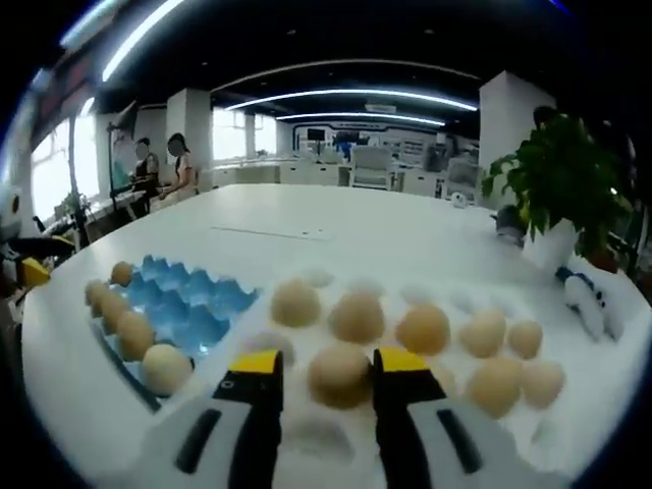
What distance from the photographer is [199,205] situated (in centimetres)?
67.6

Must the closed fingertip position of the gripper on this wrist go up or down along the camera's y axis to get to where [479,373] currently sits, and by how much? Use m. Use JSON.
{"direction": "down", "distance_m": 0.027}

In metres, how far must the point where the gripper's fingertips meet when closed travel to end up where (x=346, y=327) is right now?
0.019

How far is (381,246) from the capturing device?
36.9cm

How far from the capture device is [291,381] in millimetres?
116

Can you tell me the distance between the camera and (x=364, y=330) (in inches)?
5.67

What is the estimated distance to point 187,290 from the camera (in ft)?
0.654

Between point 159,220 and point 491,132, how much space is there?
3712 millimetres

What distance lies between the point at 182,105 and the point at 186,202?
3782 millimetres

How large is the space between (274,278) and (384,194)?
653 millimetres

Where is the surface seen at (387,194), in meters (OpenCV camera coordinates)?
(0.235, -0.232, 0.814)

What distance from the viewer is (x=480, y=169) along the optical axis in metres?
1.964

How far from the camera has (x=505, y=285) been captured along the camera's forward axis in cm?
24.8

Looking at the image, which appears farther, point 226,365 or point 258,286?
point 258,286

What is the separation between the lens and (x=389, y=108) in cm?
494.4

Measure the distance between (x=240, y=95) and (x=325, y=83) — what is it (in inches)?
82.08

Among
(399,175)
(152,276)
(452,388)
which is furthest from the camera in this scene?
(399,175)

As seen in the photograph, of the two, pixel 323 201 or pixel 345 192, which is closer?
pixel 323 201

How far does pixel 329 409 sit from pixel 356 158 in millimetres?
2487

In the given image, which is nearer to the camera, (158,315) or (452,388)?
(452,388)

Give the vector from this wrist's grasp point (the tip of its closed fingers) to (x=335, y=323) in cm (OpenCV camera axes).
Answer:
(-0.6, -0.2, 2.5)

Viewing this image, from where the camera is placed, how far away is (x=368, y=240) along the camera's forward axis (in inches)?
15.31

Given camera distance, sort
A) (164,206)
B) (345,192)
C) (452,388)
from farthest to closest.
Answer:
(164,206) → (345,192) → (452,388)

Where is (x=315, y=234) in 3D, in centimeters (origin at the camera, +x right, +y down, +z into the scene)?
(-2.6, -3.3, 40.8)

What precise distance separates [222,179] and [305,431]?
3507 mm

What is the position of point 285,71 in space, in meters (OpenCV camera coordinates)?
(-0.832, -3.469, 2.965)

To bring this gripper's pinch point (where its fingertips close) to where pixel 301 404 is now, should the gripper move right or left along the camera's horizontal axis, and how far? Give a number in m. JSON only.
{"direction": "left", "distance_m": 0.028}
